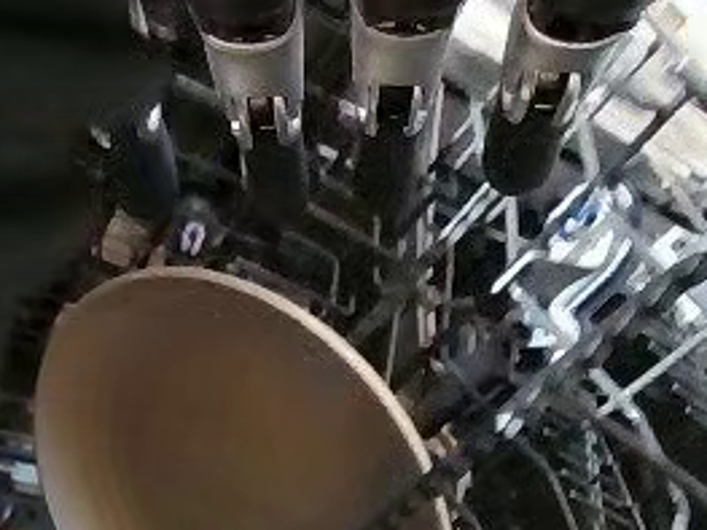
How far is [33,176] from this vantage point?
70 mm

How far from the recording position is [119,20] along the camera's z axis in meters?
0.069

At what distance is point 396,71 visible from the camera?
185mm

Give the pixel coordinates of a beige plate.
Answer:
[235, 501]

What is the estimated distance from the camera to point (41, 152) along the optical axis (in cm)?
6.9

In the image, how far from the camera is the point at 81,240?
82 mm

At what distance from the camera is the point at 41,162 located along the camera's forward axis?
7.0 centimetres

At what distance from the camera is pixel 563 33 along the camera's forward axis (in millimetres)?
144

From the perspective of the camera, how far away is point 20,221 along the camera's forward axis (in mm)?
71
